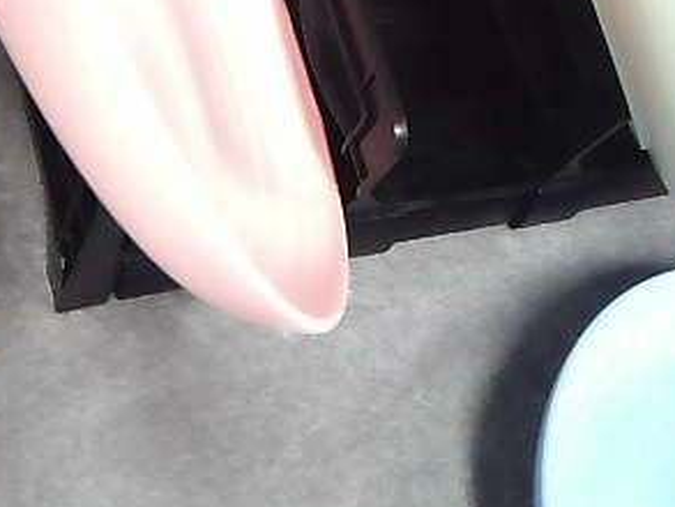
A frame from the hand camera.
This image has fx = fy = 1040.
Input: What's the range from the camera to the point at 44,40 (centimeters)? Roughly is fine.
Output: approximately 16 centimeters
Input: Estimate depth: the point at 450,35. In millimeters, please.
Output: approximately 381 millimeters
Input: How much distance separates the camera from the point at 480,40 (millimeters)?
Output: approximately 379 millimeters
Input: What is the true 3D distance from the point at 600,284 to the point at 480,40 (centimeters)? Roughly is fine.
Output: approximately 10 centimeters
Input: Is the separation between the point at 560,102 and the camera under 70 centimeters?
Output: yes
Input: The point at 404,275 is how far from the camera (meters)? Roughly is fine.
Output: approximately 0.36 meters
